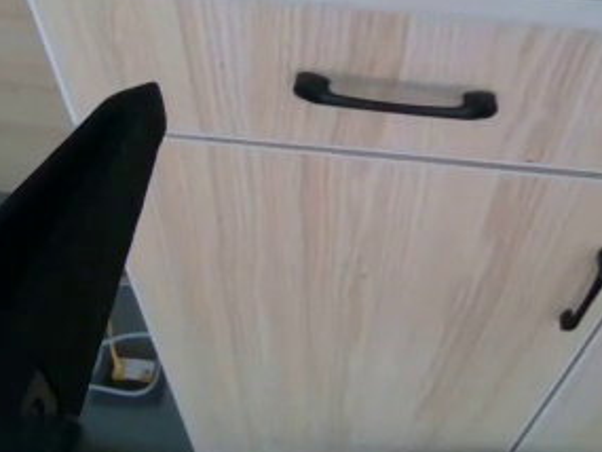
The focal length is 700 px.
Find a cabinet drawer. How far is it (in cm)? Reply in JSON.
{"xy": [355, 286], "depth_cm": 63.9}
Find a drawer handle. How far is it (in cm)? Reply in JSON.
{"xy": [478, 108], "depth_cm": 44.6}
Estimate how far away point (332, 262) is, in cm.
61.3
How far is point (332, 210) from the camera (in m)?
0.553
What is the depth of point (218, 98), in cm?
46.8
